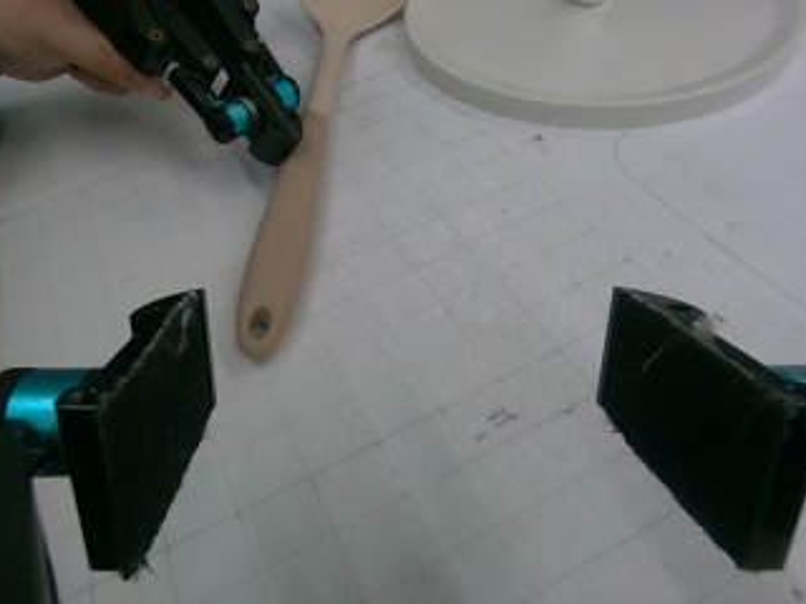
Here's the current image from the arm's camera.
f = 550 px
What would you say the width of the handle at pixel (273, 273) is (mm)?
22
